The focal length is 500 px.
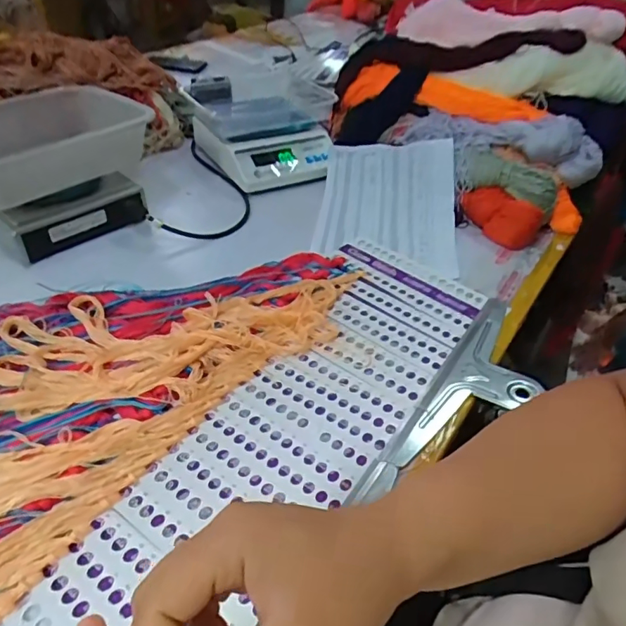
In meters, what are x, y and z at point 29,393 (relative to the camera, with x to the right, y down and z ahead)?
(-0.274, 0.078, 0.485)

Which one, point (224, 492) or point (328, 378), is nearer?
point (224, 492)

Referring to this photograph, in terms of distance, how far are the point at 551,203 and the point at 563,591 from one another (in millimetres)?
560

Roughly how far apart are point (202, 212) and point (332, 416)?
1.519 feet

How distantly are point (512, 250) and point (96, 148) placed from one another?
0.606 metres

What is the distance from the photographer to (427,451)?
46.3 cm

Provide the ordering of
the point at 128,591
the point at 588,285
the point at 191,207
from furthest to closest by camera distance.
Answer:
the point at 588,285
the point at 191,207
the point at 128,591

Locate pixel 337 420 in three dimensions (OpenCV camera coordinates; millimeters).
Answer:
(24, 105, 489)

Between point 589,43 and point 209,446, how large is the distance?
0.815m

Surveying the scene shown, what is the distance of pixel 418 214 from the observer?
2.768 ft

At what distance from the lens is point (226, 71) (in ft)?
5.613

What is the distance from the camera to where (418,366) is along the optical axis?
0.550 metres

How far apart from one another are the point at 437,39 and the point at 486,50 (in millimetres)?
102

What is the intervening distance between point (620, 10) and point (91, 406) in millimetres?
914

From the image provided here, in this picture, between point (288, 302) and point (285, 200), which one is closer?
point (288, 302)

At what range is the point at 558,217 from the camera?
75.1cm

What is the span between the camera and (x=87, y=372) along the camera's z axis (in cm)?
51.0

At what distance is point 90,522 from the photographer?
40.0 cm

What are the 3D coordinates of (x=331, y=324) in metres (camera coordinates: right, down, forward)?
(0.022, 0.014, 0.593)

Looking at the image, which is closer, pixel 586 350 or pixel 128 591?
pixel 128 591

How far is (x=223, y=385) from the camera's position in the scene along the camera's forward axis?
1.670ft

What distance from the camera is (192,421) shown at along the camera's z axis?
47.5 cm

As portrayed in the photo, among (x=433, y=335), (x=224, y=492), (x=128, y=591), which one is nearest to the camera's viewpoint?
(x=128, y=591)
